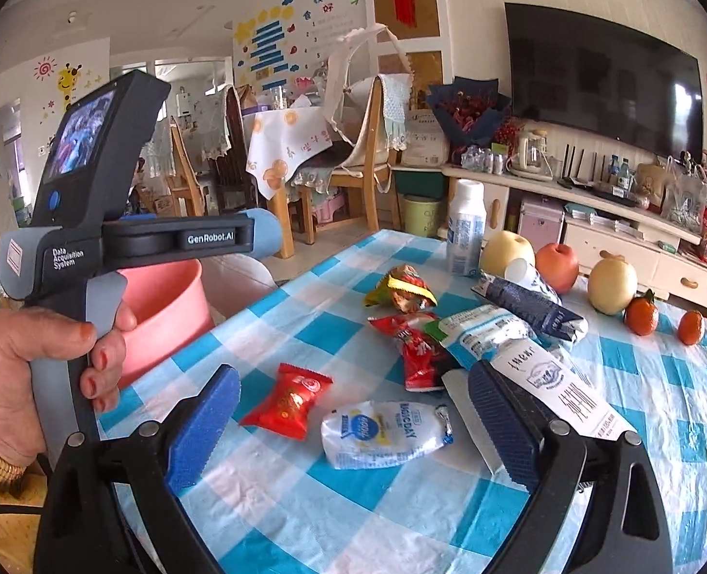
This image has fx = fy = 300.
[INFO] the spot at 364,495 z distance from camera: 16 cm
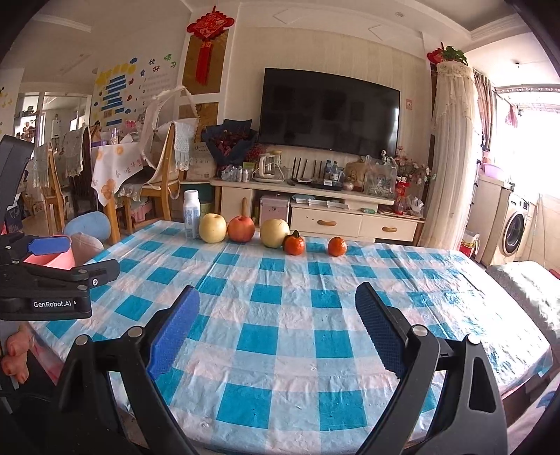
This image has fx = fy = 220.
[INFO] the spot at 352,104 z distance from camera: 151 cm
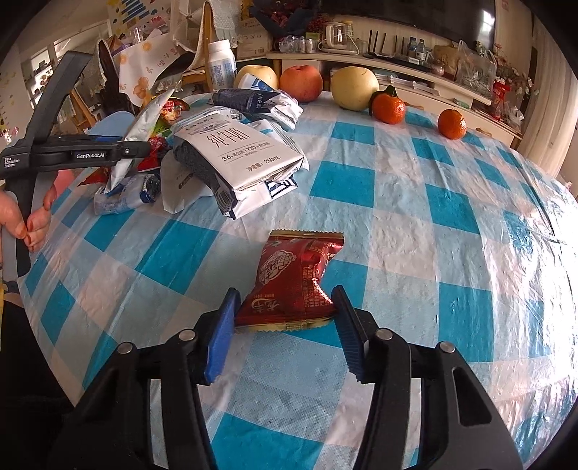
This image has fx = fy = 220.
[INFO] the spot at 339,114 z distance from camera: 29 cm
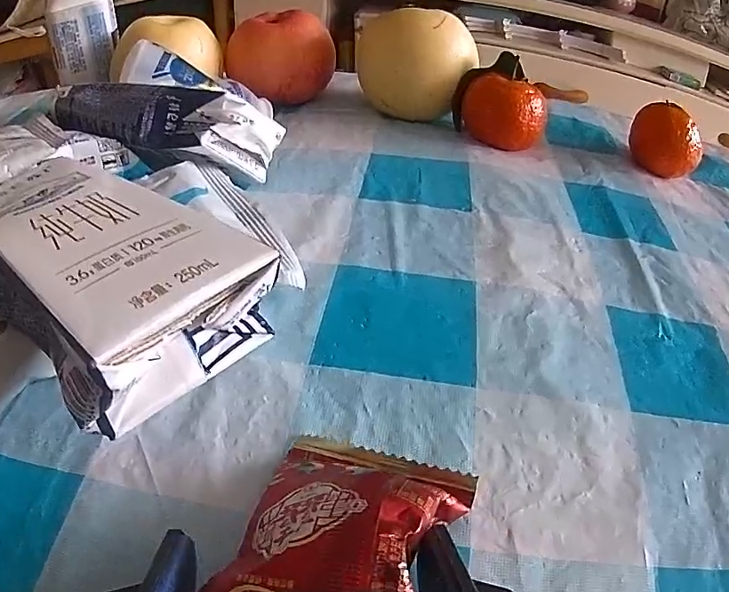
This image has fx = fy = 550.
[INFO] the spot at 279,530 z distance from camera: 10 cm
